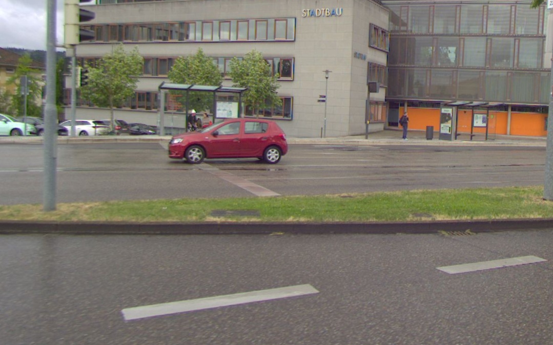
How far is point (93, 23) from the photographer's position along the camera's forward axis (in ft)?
177

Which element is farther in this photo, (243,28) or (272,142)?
(243,28)

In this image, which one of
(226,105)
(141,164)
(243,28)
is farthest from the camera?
(243,28)

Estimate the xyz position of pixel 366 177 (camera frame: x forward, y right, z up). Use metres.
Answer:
(13.21, 2.40, -0.13)

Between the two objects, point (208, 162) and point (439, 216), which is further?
point (208, 162)

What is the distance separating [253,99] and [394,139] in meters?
11.6

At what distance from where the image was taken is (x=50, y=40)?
746cm

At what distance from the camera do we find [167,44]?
49.5 metres

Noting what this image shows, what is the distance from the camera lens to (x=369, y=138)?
2976cm

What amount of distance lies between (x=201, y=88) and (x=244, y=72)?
3.66 meters

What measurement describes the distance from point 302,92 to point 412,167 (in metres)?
27.0

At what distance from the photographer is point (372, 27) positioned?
144 ft

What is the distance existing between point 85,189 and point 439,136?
2697cm

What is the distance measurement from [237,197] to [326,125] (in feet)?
109

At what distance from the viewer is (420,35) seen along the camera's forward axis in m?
49.9

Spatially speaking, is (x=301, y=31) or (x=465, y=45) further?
(x=465, y=45)

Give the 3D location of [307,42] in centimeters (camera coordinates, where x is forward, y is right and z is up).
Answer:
(4164, 258, 1043)

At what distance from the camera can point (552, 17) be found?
893cm

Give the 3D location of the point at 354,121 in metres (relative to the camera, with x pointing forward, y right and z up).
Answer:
(41.95, 6.63, 4.10)

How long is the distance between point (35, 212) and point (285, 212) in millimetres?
3314

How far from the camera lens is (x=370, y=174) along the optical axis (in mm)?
13991

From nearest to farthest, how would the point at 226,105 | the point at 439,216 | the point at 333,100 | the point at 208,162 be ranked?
the point at 439,216 → the point at 208,162 → the point at 226,105 → the point at 333,100

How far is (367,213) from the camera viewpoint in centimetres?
758
